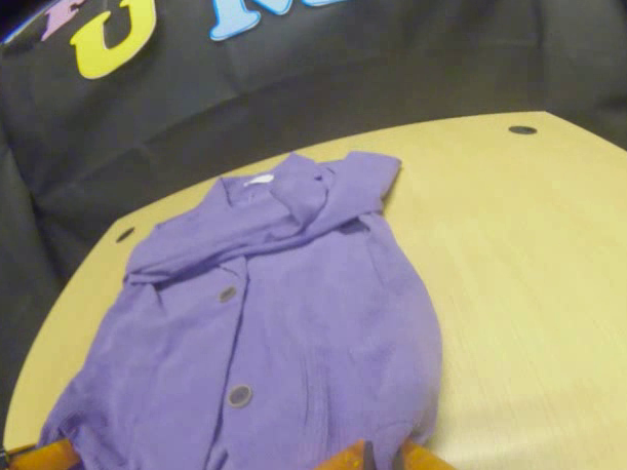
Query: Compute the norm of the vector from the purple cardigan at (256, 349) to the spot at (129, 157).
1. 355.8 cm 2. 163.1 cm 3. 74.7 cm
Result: 3
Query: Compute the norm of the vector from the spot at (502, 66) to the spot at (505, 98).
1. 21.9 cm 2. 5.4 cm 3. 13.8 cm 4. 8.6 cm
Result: 4
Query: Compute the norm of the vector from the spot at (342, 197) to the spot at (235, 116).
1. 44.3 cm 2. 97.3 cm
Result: 1
